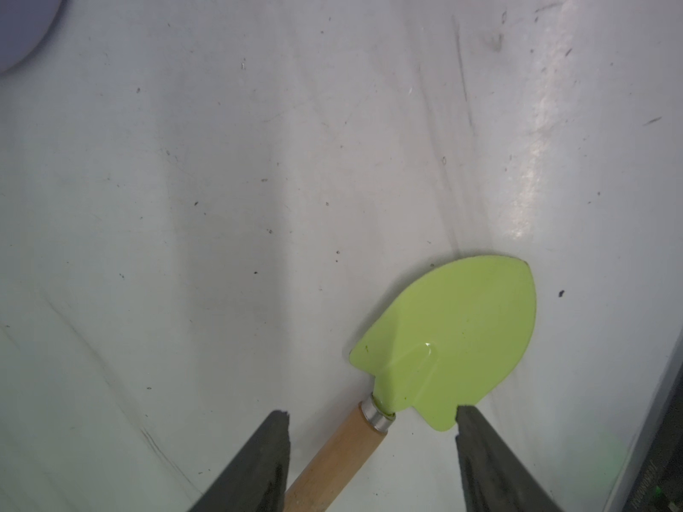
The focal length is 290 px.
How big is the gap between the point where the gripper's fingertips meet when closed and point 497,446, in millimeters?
43

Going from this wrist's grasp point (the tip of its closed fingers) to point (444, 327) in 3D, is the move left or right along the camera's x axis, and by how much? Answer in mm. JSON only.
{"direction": "right", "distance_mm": 47}

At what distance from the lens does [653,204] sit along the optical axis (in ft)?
0.383

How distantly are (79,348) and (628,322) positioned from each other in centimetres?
31.2

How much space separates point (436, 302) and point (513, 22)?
0.366 feet

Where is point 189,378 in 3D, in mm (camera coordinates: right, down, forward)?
(-94, 72, 184)

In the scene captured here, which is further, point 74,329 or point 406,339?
point 74,329

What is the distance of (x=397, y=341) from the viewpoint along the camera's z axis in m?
0.147

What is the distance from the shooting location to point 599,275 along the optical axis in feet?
0.421

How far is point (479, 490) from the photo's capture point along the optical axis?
74 millimetres

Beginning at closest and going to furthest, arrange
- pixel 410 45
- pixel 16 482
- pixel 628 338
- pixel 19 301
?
pixel 410 45 < pixel 628 338 < pixel 19 301 < pixel 16 482

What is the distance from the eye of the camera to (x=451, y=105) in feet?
0.387

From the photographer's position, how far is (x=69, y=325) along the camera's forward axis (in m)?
0.185

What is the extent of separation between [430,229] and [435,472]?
146 millimetres

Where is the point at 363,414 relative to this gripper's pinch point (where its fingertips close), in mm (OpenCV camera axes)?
(7, 30, 61)

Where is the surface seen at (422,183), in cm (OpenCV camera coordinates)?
(3.7, -3.1, 12.8)

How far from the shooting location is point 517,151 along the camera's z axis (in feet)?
0.391

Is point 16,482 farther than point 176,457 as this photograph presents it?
Yes

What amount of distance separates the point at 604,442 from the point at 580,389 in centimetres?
3.8

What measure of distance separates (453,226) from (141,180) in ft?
0.511

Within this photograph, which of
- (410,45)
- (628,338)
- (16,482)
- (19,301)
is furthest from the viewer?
(16,482)

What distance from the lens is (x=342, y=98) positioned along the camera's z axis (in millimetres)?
124

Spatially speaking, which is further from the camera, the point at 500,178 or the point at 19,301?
the point at 19,301

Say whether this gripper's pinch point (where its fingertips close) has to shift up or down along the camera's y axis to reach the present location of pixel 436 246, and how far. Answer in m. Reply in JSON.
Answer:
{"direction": "up", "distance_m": 0.055}

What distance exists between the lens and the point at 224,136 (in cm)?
13.6

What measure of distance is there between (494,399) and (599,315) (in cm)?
6.7

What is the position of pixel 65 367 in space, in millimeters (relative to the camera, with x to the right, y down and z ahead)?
(-180, 68, 197)
